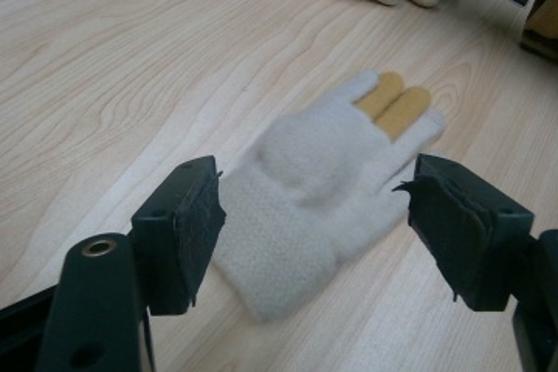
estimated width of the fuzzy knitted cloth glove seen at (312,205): 9.0 cm
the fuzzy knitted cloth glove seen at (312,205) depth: 18.8 cm
